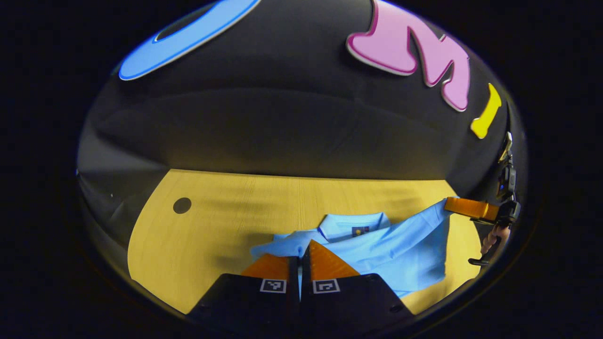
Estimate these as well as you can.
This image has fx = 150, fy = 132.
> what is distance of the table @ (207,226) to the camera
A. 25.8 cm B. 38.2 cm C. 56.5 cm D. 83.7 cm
A
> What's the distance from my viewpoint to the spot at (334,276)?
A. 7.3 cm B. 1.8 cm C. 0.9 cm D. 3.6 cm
A
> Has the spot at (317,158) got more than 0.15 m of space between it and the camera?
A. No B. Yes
B
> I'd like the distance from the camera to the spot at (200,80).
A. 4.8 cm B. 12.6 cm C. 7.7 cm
B
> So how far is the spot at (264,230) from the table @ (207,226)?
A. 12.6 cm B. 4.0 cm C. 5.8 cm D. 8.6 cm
A
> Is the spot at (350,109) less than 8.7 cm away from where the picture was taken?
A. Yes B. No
B
